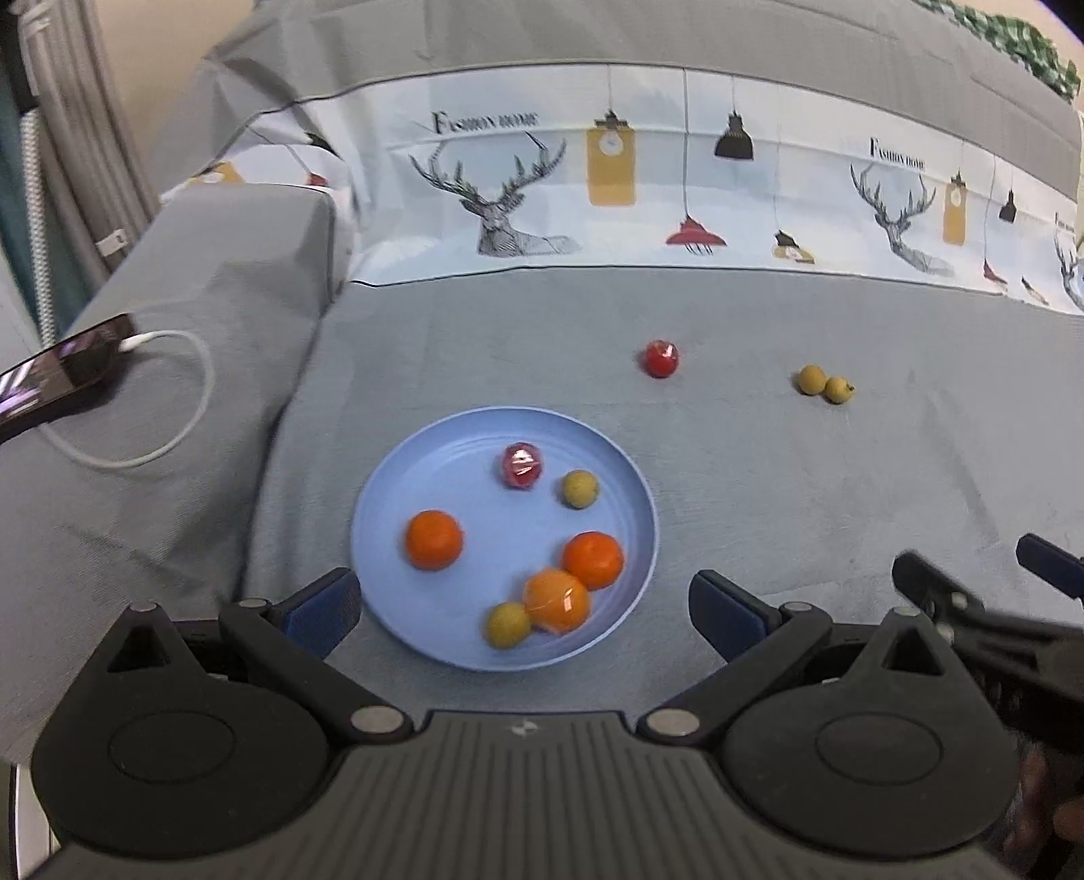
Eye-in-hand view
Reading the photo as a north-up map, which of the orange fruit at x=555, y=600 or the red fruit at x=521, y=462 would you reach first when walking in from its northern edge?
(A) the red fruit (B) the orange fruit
A
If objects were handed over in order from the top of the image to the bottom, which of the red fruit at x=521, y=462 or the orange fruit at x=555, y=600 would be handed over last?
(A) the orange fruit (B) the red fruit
A
